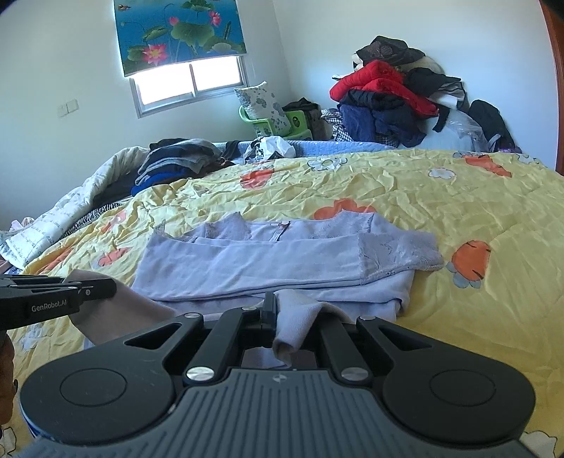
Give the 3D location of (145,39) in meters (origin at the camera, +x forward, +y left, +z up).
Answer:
(1.530, 1.112, 1.642)

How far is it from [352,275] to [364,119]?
52.84 inches

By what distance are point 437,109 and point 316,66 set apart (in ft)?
4.718

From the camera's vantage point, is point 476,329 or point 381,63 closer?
point 476,329

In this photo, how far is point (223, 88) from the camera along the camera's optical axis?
2160 millimetres

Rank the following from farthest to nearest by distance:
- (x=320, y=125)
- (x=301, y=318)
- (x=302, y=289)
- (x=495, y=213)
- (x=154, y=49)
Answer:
(x=320, y=125) > (x=154, y=49) > (x=495, y=213) > (x=302, y=289) > (x=301, y=318)

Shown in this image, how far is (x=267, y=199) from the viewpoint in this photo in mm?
506

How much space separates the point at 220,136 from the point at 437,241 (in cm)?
229.1

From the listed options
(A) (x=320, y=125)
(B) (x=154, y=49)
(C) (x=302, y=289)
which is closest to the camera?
(C) (x=302, y=289)

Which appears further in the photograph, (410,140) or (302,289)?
(410,140)

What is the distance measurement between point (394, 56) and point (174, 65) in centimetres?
173.3

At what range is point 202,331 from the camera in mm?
82

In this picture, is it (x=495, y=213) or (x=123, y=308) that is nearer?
(x=123, y=308)

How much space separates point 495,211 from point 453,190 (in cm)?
10.0

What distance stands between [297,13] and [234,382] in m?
3.044

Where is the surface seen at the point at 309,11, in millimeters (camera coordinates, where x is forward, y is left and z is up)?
(1883, -309, 2231)

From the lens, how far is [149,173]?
780mm

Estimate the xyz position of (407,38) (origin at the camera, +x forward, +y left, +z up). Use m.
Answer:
(1.413, -0.997, 1.525)

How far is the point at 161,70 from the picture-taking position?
1754 mm

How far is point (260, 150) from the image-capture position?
2.880ft

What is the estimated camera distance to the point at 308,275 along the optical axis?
11.15 inches

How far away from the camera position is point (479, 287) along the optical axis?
0.675 ft

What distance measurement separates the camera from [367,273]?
255mm
